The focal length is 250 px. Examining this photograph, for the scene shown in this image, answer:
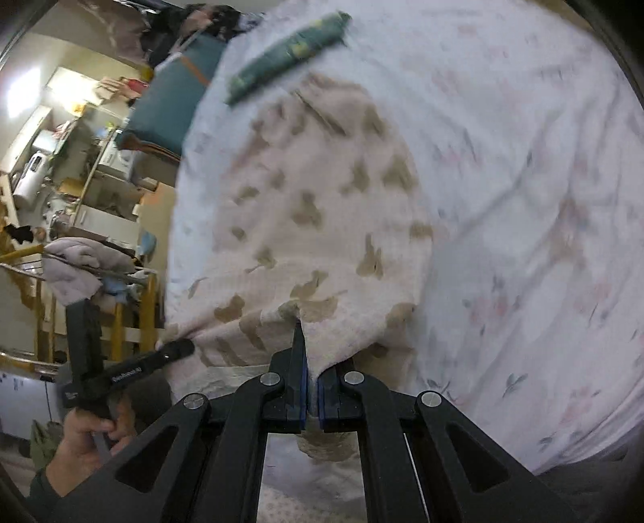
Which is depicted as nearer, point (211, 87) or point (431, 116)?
point (431, 116)

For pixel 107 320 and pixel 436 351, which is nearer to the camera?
pixel 436 351

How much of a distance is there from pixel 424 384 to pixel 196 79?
1.016 meters

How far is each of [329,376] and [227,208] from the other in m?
0.323

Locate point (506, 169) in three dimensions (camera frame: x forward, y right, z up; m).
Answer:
(0.154, 0.170, 0.086)

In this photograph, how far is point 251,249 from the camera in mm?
289

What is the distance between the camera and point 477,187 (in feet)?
0.565

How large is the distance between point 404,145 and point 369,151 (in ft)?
0.125

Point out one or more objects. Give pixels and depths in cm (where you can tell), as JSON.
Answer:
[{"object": "teal cushion", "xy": [169, 105], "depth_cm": 51.0}, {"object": "folded green patterned cloth", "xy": [286, 52]}, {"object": "yellow wooden rail", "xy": [117, 318], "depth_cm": 121.7}]

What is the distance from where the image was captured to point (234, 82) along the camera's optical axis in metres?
0.447

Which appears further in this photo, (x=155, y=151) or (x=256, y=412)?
(x=155, y=151)

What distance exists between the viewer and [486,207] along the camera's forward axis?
165mm

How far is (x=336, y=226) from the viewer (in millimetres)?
230

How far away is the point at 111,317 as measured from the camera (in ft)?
4.073

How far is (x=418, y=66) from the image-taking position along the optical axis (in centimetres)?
22.3

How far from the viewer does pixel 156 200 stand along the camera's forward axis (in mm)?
2178

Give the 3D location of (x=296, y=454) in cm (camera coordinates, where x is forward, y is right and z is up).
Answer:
(20.0, -1.6, -18.9)

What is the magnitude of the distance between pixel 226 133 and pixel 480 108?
0.480 m
